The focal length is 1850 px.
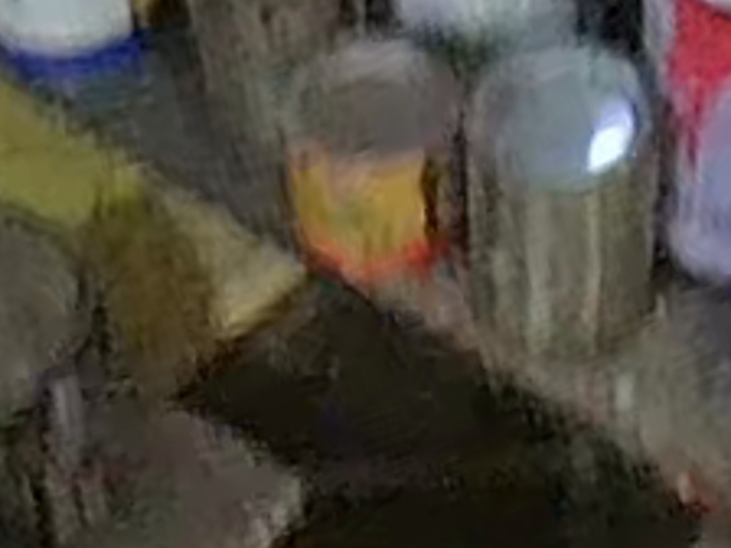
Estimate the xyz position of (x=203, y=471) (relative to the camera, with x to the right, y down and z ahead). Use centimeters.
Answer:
(-8.1, 9.9, 93.6)

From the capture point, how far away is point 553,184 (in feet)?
2.236

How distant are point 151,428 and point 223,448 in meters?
0.037

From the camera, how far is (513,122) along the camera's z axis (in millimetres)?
685

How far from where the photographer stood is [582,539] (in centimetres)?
152.2

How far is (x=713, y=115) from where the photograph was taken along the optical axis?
668 mm

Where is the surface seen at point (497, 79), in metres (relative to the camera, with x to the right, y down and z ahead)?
(0.049, -0.072, 0.687)

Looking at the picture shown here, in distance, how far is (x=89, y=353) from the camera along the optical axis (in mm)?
895

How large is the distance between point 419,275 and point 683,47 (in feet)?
0.494

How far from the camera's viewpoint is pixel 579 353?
0.714 meters

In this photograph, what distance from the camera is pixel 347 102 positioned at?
28.89 inches

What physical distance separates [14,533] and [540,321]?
0.303 m

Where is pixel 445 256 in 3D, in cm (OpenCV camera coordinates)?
(3.2, -0.7, 74.1)

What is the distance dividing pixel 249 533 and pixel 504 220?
30.3 centimetres

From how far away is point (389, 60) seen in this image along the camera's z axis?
752mm

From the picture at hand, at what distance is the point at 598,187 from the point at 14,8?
29.8 cm

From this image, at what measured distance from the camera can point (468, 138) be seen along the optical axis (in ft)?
2.283
